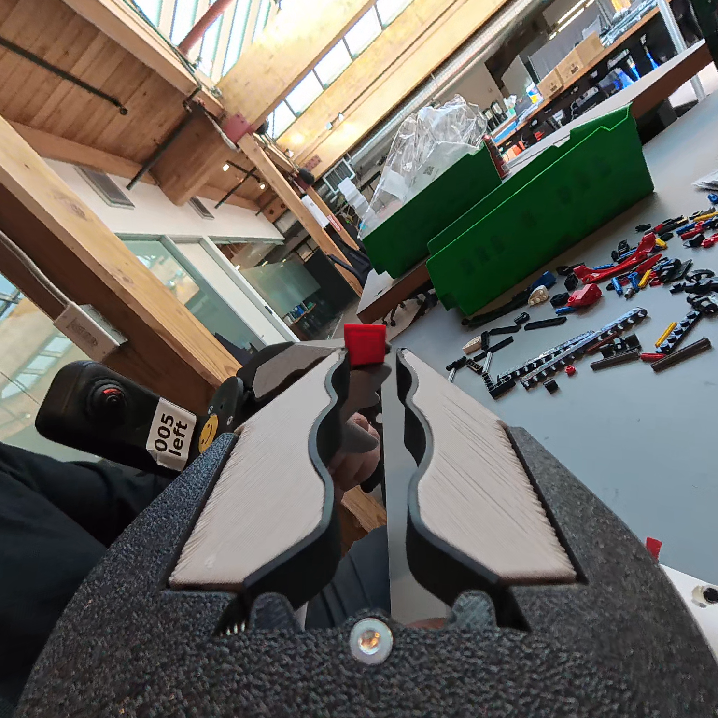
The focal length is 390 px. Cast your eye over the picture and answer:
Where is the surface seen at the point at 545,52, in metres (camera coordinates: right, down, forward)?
(1.479, -2.371, 3.245)

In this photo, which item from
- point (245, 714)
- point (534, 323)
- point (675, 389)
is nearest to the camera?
point (245, 714)

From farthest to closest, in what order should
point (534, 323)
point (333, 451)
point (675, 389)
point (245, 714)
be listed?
point (534, 323), point (675, 389), point (333, 451), point (245, 714)

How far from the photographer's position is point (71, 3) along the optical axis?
2801mm

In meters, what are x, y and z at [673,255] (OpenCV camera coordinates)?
(0.271, -0.086, 0.334)

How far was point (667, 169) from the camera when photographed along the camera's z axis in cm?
50.9

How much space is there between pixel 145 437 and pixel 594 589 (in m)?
0.235

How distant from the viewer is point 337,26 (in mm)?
4897

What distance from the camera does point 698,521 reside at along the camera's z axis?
15.3 cm

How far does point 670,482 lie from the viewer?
175 millimetres

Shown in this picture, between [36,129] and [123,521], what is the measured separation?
473.7 centimetres

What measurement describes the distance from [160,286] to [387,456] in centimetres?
85.1

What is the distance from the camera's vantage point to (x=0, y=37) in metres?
2.930

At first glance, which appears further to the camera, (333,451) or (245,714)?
(333,451)

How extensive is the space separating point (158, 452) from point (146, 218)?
502.6cm

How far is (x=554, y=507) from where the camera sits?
2.82 inches

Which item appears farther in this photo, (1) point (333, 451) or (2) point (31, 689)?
(1) point (333, 451)

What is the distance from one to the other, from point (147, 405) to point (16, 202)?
87.1 cm

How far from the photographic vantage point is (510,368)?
36.5 cm

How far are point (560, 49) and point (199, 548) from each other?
4.253 metres

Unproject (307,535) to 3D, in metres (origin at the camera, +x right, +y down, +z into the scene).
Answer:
(-0.009, 0.032, 0.067)

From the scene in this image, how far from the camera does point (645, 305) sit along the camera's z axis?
0.302 metres
